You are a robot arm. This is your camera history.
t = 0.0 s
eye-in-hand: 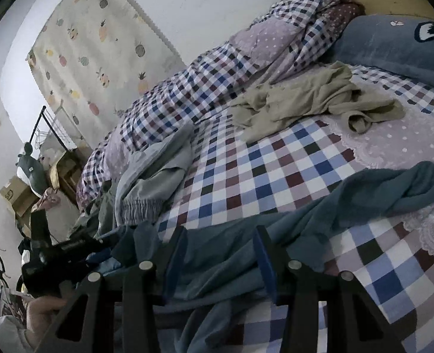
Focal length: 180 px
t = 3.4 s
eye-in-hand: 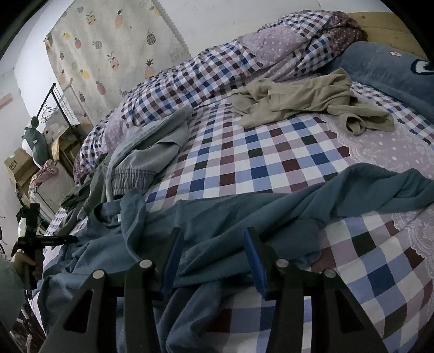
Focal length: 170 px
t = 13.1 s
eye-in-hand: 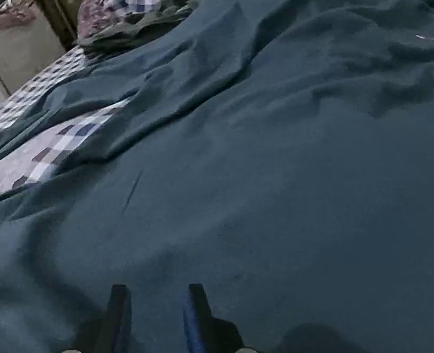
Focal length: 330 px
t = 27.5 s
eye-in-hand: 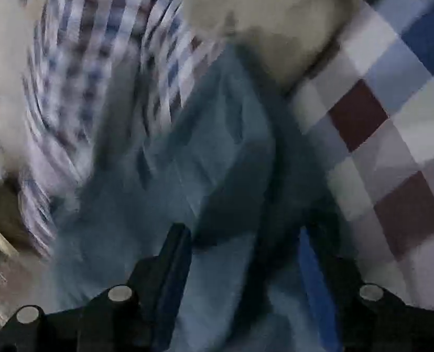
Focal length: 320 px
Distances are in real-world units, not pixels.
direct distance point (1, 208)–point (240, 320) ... 160 centimeters.
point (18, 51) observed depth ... 97 centimeters.
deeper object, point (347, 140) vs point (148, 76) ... Point (148, 76).
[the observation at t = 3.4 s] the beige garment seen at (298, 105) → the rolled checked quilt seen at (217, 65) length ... 43 centimeters.
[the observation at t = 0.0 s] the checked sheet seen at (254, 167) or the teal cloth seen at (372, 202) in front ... The teal cloth.
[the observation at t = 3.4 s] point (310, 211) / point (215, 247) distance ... 10 centimeters.
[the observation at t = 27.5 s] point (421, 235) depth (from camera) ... 10 centimeters.
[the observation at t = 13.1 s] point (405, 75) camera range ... 27 centimeters.
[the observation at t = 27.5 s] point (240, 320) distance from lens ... 15 centimeters.
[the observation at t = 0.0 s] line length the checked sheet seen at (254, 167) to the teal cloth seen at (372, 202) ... 21 centimeters.
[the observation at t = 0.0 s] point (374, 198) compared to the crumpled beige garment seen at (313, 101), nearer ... Point (374, 198).
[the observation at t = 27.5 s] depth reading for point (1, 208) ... 133 centimeters.
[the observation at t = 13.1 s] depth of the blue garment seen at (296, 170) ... 21 centimeters.
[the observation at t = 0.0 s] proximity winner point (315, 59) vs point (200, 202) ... Point (200, 202).
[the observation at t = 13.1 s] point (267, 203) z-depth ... 20 centimeters.
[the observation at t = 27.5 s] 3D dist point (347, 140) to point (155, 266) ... 9 centimeters.
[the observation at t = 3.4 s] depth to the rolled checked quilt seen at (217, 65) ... 53 centimeters.
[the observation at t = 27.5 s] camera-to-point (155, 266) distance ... 10 centimeters.
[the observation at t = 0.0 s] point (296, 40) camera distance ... 50 centimeters.
